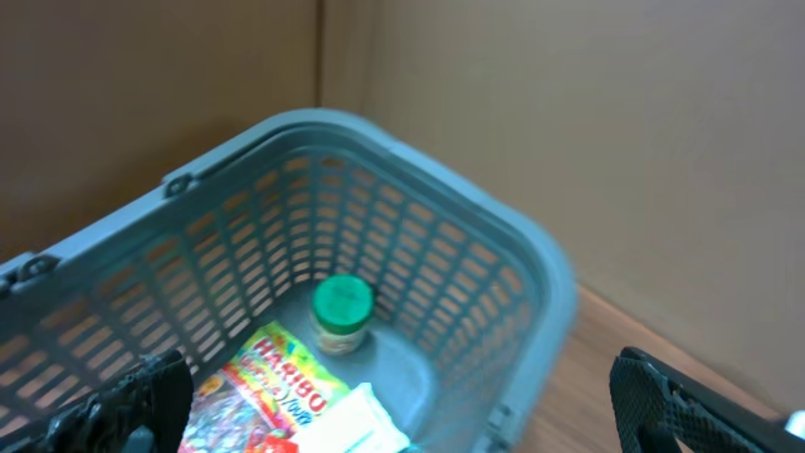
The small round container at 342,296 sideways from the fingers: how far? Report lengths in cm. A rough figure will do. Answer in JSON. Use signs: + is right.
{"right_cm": -7}
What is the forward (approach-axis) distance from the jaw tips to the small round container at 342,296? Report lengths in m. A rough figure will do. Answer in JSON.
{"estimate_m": 0.30}
